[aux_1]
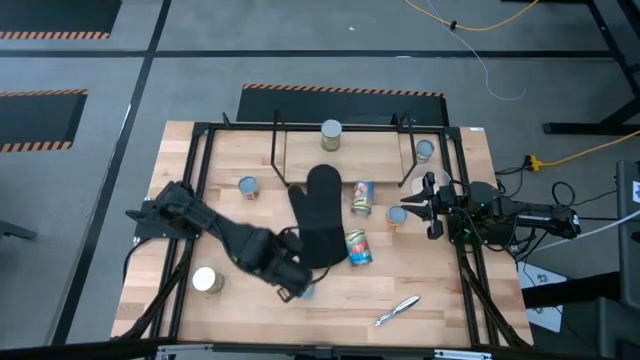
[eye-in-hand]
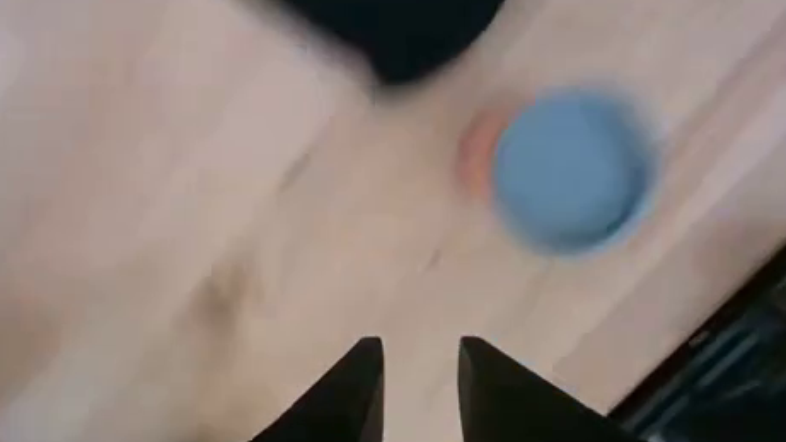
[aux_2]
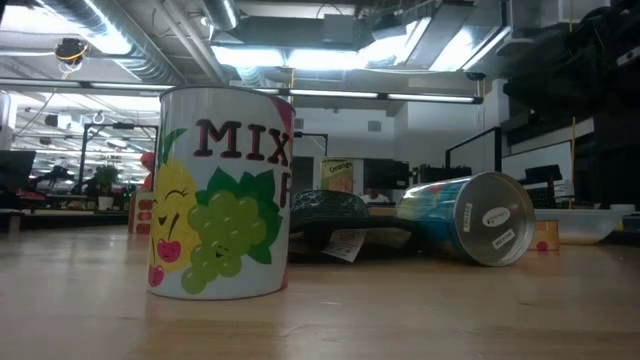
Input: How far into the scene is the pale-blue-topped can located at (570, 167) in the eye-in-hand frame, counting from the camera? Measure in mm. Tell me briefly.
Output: 212 mm.
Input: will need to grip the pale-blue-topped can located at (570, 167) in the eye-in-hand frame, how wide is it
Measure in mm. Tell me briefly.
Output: Something like 61 mm.
